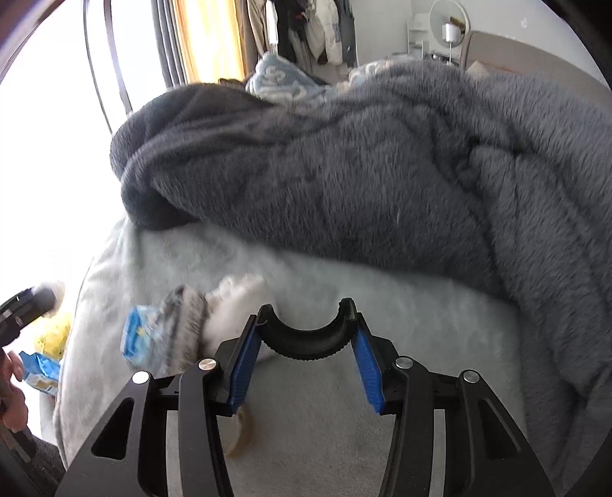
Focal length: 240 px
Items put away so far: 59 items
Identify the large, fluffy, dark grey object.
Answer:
A bunched-up blanket
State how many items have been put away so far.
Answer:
59 items
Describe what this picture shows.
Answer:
A black gripper with blue inner pads is held over a bed with a light grey sheet, a few small items and a bunched-up dark grey blanket, with hanging clothes in the background.
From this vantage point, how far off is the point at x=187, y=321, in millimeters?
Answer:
128
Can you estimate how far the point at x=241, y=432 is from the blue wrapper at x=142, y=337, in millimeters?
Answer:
113
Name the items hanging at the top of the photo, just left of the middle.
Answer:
They are clothes, including dark and light garments.
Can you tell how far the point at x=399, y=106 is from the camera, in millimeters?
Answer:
204
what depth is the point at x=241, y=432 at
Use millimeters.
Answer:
114
